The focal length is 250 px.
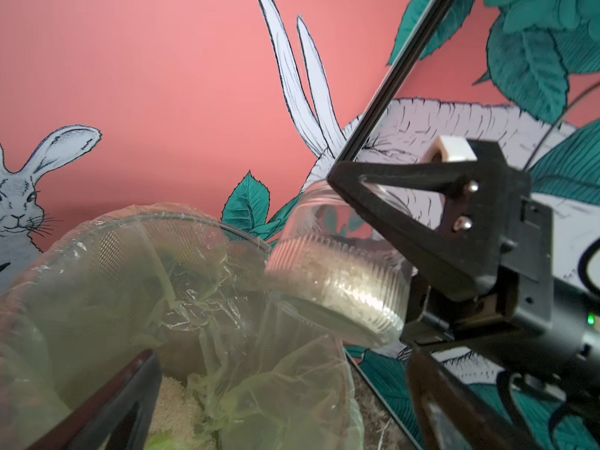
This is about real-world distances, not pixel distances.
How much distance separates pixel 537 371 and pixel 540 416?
22.93 inches

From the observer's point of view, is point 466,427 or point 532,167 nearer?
point 466,427

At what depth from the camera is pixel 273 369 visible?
295 mm

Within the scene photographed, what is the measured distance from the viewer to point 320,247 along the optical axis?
132 millimetres

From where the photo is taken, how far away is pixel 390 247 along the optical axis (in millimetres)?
135

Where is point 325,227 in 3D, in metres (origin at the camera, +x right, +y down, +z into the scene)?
(0.013, 0.001, 0.139)

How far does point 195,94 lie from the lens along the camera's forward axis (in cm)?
40.1

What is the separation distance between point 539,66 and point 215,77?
636 mm

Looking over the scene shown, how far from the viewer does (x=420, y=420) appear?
92 millimetres

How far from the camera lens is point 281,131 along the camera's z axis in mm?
573

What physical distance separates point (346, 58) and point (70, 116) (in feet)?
1.741

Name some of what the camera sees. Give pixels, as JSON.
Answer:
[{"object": "open clear jar", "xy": [335, 281]}]

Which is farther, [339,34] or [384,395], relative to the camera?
[384,395]

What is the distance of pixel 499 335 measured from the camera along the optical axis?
118 millimetres

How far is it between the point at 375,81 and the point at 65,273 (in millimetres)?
739

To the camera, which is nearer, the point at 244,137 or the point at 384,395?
the point at 244,137

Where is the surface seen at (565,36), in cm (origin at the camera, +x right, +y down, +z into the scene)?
(50.5, -33.8, 51.5)

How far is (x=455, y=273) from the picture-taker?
105 mm
